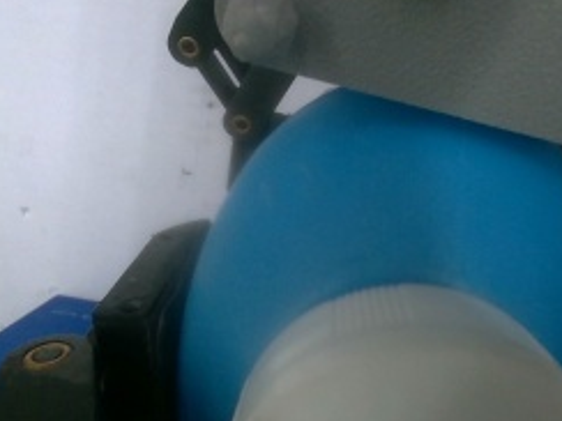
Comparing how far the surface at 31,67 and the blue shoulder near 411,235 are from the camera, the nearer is the blue shoulder near 411,235.
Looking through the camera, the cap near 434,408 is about 4.4 cm away.
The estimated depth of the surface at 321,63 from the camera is 6.1 cm.
